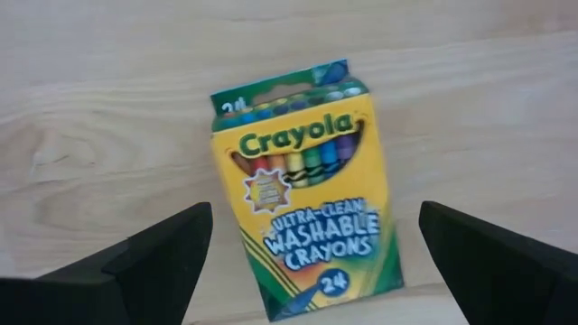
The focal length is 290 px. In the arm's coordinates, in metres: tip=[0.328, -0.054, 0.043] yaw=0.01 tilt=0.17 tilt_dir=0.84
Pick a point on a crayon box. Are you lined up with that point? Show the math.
Crayon box: pixel (302, 184)
Where the gripper would land: (306, 193)
Error right in the image ≈ -0.001 m
Error up in the image ≈ 0.004 m
Image right, in the arm's axes = (cos(yaw), sin(yaw)) = (cos(0.01), sin(0.01)) = (1.000, 0.010)
Image up, in the arm's axes = (-sin(yaw), cos(yaw)) = (-0.010, 1.000)
Move = error right × image right + error up × image up = -0.001 × (1.000, 0.010) + 0.004 × (-0.010, 1.000) = (-0.001, 0.004) m
Target = tip + move = (0.328, -0.054) + (-0.001, 0.004) = (0.327, -0.050) m
Length of the move = √((-0.001)² + 0.004²) = 0.004 m
Lined up (within 0.02 m)? 0.004 < 0.02, so yes
